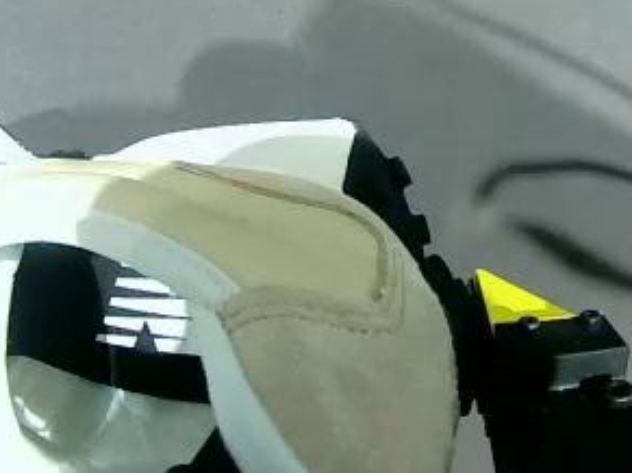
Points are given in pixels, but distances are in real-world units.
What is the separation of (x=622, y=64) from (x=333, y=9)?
202 millimetres

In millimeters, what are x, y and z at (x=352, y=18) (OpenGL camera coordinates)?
(18, 122, -238)

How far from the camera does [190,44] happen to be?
9.35 inches

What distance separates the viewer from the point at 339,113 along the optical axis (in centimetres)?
24.4

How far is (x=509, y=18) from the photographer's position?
0.24 m

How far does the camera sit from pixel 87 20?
0.764 feet

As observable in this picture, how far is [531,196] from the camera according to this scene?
253 millimetres

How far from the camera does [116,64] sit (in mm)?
237

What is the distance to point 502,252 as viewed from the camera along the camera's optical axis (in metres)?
0.26

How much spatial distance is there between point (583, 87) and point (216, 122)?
0.23 m

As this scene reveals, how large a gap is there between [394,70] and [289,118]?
0.07 metres

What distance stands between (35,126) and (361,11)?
0.693ft

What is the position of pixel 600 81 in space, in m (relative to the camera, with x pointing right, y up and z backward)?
(0.185, 0.096, -0.246)

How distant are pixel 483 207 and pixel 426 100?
70 millimetres

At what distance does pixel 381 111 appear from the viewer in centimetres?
24.5

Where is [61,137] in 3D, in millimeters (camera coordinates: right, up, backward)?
(-153, 46, -240)

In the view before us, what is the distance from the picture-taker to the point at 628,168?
0.832ft
